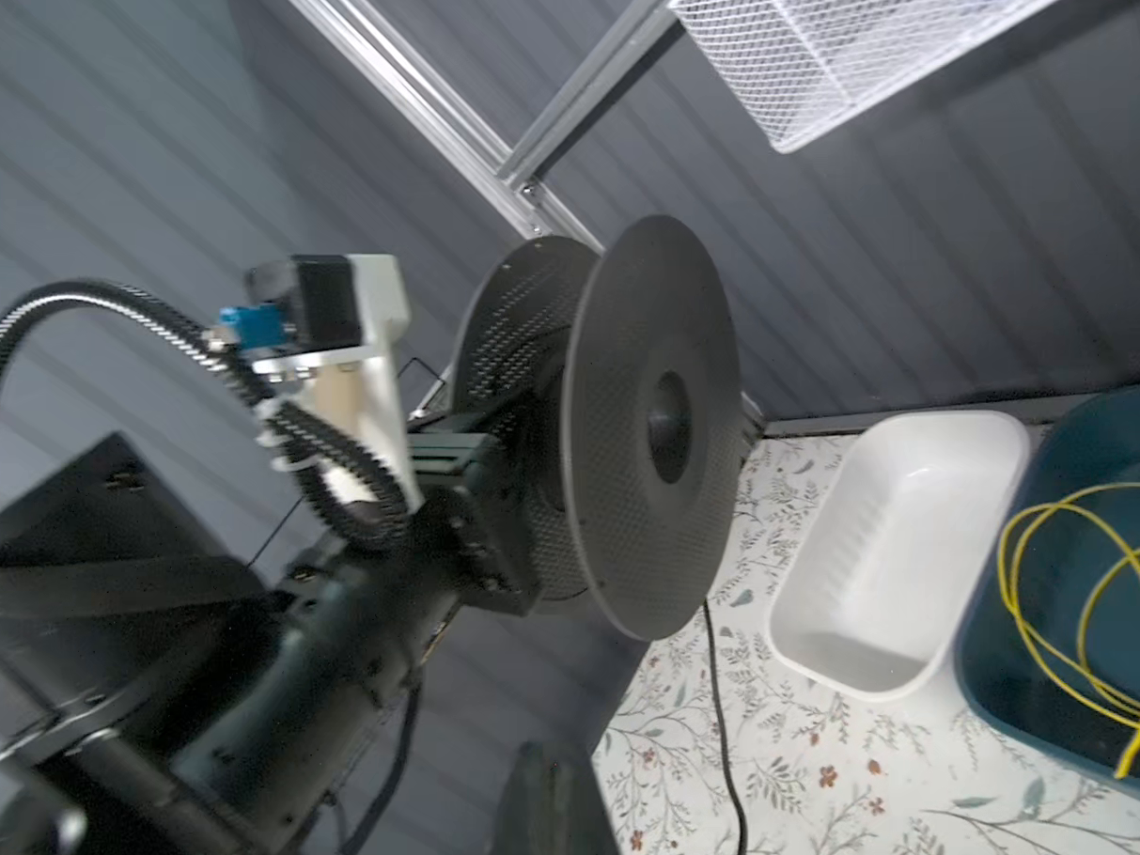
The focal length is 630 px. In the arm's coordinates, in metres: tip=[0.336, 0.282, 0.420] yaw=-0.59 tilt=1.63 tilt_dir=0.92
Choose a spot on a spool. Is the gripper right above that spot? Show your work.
Spool: at (647, 427)
Going straight down, the gripper lands: below the image
Offset right in the image ≈ 0.010 m
Offset up in the image ≈ 0.209 m
Image right, in the arm's axes = (cos(yaw), sin(yaw)) = (cos(-0.59), sin(-0.59)) = (0.831, -0.556)
Image up, in the arm's axes = (-sin(yaw), cos(yaw)) = (0.556, 0.831)
Move = offset right × image right + offset up × image up = 0.010 × (0.831, -0.556) + 0.209 × (0.556, 0.831) = (0.125, 0.168) m
New position = tip + move = (0.336, 0.282) + (0.125, 0.168) = (0.461, 0.450) m
Length of the move = √(0.125² + 0.168²) = 0.209 m
Lined up (within 0.02 m)? 0.209 ≥ 0.02, so no
